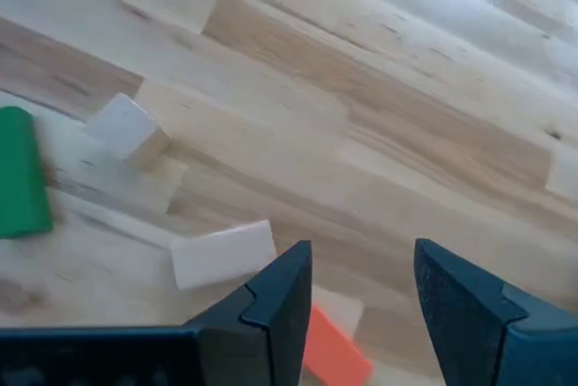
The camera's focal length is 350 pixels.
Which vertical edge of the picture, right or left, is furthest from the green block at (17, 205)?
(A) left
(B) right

(B) right

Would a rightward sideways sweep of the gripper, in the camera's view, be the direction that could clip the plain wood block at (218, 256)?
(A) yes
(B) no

(B) no

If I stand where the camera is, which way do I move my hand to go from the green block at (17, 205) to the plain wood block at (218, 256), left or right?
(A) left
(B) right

(B) right

